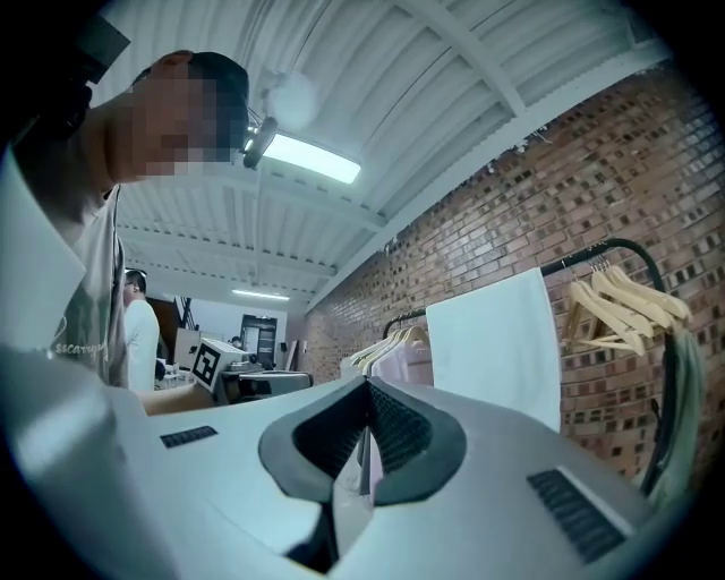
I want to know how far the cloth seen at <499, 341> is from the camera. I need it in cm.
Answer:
40.8 centimetres
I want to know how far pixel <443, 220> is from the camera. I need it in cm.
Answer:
113.9 centimetres
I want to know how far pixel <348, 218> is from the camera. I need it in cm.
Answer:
174.4 centimetres
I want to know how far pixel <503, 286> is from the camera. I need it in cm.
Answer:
42.2 centimetres
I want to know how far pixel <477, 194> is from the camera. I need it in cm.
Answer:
90.8 centimetres
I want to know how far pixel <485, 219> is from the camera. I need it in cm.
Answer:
85.9 centimetres
